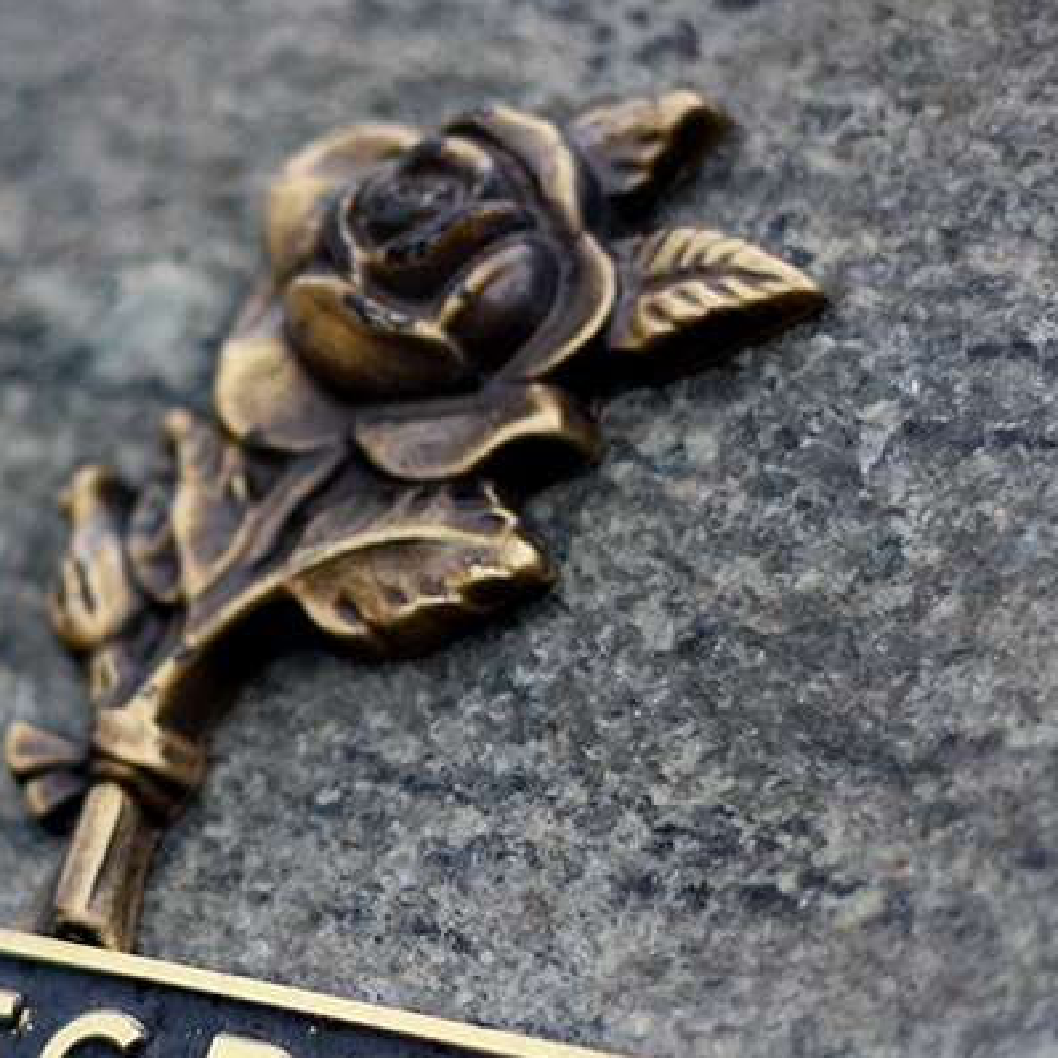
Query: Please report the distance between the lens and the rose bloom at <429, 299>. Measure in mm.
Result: From the viewpoint of this photo, the rose bloom at <429, 299> is 211 mm away.
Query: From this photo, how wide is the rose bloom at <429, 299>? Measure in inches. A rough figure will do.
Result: The physical width of the rose bloom at <429, 299> comes out to 1 in.
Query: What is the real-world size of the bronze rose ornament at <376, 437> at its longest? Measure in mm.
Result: The longest visible dimension of the bronze rose ornament at <376, 437> is 78 mm.
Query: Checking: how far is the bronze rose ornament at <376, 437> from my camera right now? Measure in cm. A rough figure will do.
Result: The z-distance from the camera to the bronze rose ornament at <376, 437> is 21 cm.
